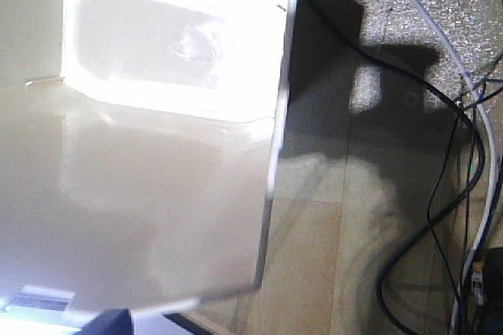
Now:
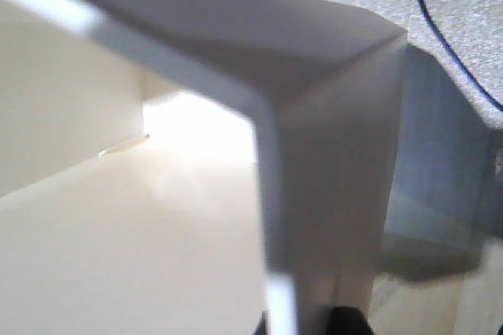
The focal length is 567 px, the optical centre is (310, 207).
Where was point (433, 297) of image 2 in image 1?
[311, 254]
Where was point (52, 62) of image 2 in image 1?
out of view
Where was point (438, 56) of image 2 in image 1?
hidden
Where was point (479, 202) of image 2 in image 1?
[347, 153]
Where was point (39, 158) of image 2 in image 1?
out of view
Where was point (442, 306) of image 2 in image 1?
[320, 262]
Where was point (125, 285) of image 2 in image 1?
out of view
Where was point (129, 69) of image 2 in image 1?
out of view
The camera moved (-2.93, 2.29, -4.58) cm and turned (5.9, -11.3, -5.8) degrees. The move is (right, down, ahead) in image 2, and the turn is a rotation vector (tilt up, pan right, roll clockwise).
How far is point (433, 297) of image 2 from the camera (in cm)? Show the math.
Match in image 1: (311, 254)
Lens distortion: small
Without the rotation = (311, 254) rotated by (-5.9, 11.3, 5.8) degrees = (417, 321)
Shift in y = 321 - 297 = 24 px
Pixels from centre = 321 - 207 = 114 px
Depth = (focal length · move down - pixels from centre · move ahead) / shift = (567 · 2.29 - 114 · (-4.58)) / 24 = (1298.43 - (-522.12)) / 24 = 1820.55 / 24 = 75.9 cm
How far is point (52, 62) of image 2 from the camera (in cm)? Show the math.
Match in image 1: out of view, so can't triangulate
Depth ≈ 46.5 cm
